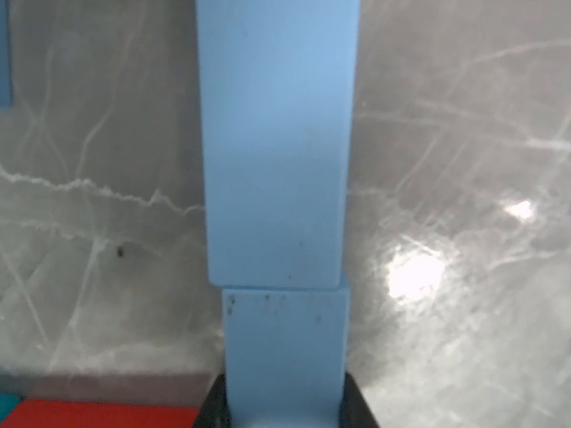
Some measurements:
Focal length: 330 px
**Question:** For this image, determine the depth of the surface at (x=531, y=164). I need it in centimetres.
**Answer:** 7.8

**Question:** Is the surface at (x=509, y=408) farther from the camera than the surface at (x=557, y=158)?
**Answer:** yes

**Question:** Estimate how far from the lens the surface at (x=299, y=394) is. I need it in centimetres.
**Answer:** 7.9

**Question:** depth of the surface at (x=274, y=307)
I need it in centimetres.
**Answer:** 7.3

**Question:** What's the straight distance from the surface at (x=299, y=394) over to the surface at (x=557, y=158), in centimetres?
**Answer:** 7.8

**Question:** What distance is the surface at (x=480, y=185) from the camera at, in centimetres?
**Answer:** 8.0

